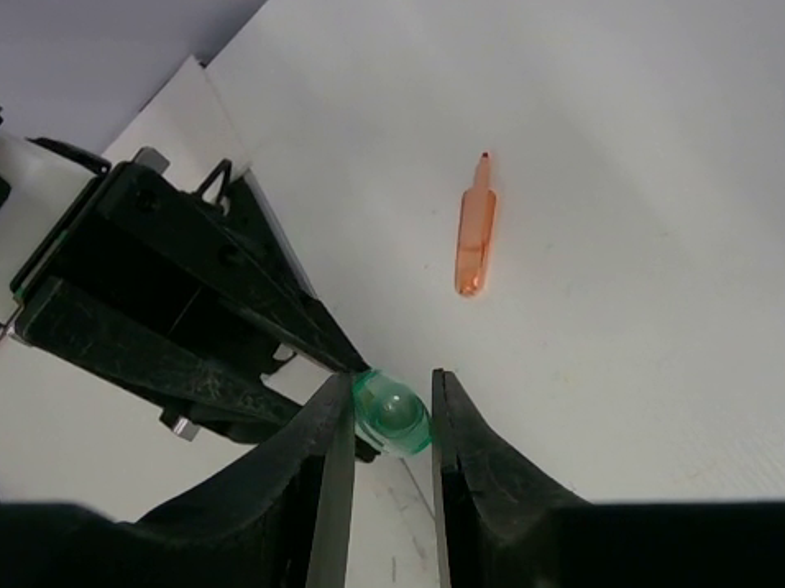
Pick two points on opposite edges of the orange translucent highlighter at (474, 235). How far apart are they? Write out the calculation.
Physical size ~ 11.7 cm
Edge pixels: (467, 296), (485, 153)
Size in pixels = sqrt((485 - 467)**2 + (296 - 153)**2) = 144 px
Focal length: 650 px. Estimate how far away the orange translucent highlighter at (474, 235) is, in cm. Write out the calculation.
Distance from the camera = focal length * physical size / size in pixels = 650 * 11.7 / 144 = 52.8 cm
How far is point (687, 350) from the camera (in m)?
0.42
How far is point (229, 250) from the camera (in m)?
0.23
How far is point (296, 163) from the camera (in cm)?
62.6
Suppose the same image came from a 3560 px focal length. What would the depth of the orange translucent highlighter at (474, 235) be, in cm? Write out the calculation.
Distance from the camera = focal length * physical size / size in pixels = 3560 * 11.7 / 144 = 289.2 cm
